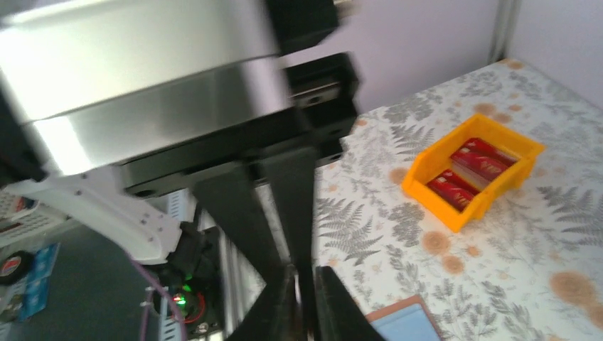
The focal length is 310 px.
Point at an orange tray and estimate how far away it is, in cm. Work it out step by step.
Location: (432, 161)
Opposite edges: (425, 206), (515, 132)
Size in the image = √((515 - 425)² + (206 - 132)²) = 117 px
Real size ≈ 18.3 cm
Depth = focal length × real size / size in the image = 310 × 18.3 / 117 = 48.5 cm
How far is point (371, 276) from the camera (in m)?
0.48
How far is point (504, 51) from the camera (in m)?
0.71
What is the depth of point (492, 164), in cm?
50.5
